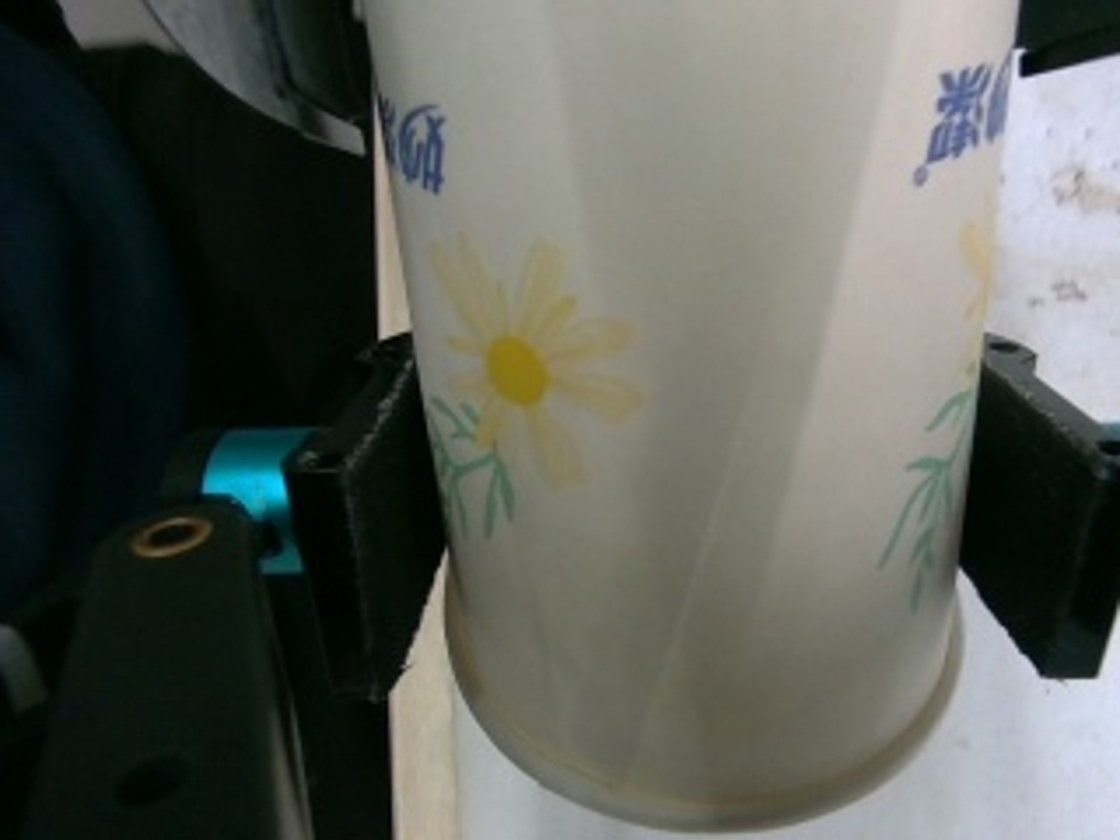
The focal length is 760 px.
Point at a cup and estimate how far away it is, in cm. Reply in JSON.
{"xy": [694, 169], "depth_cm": 6.2}
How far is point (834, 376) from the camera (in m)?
0.07
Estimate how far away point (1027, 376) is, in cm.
9.4
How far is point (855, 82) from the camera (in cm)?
6.1
